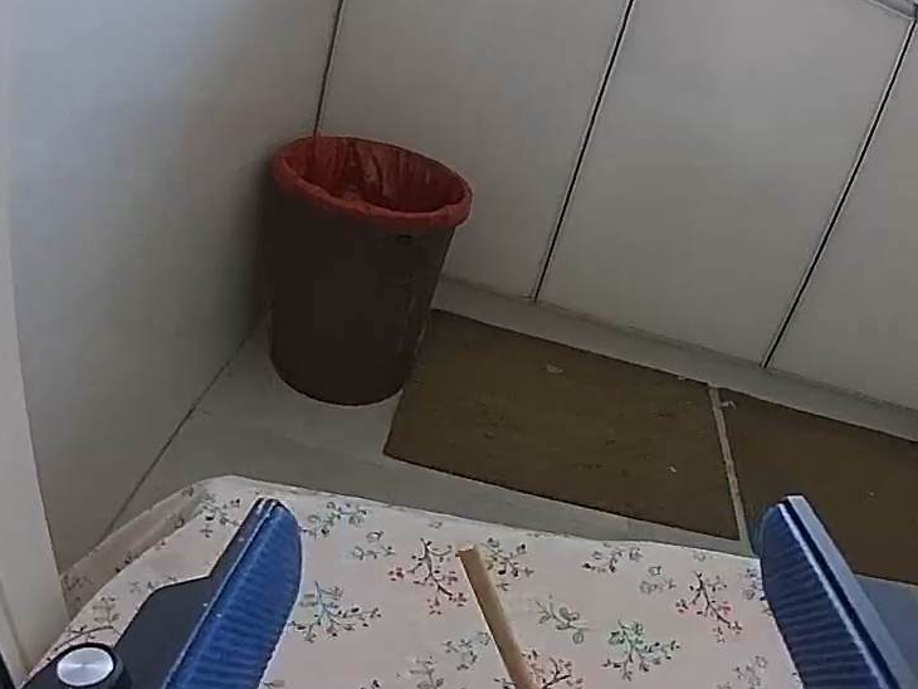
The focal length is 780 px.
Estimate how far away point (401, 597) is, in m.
0.470
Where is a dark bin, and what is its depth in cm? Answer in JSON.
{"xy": [364, 218], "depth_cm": 86.5}
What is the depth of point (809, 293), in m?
1.187
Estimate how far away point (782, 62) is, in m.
1.013
